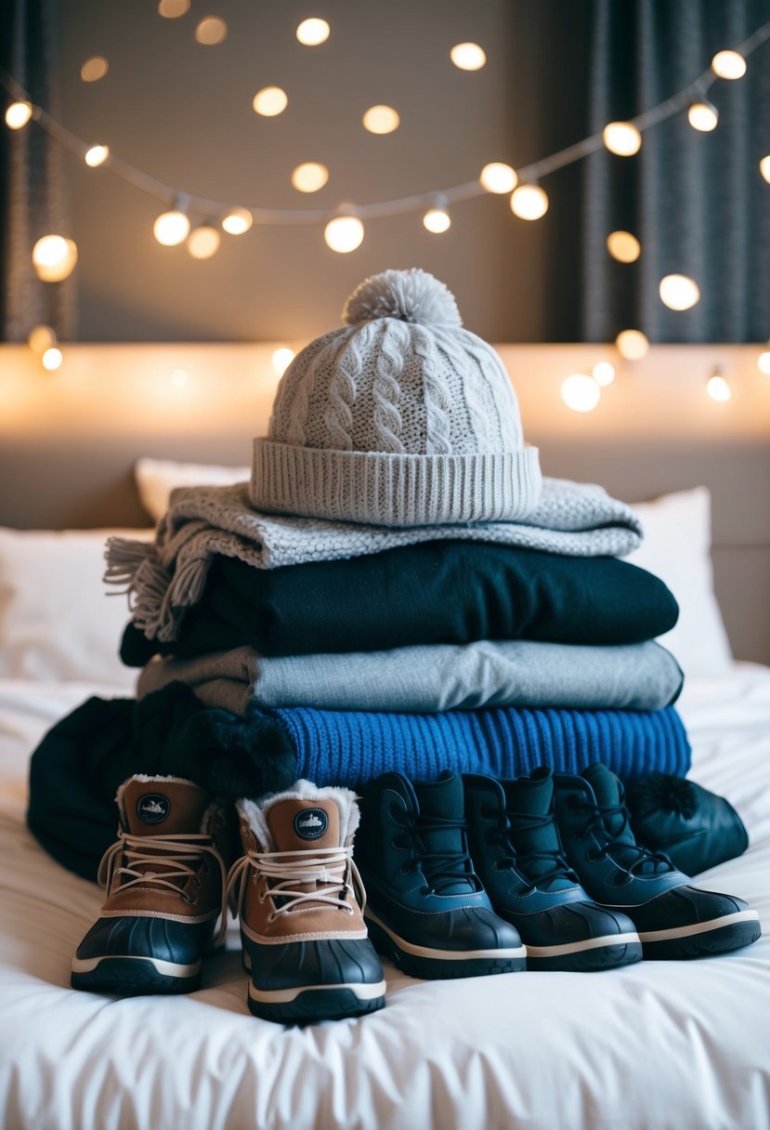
Between point x=349, y=757 and the white pillow near x=685, y=577, the object deeper in the scene is the white pillow near x=685, y=577.
The distance from the camera to the black fleece garment near x=419, y=605 is 117 centimeters.
The camera sees the knit beanie hat at a depth of 118 centimeters.
The depth of the tan duck boot near x=304, y=908 is 104 centimeters.
From the tan duck boot near x=304, y=908 to the knit beanie hat near x=398, y=418 it is 38 centimeters.
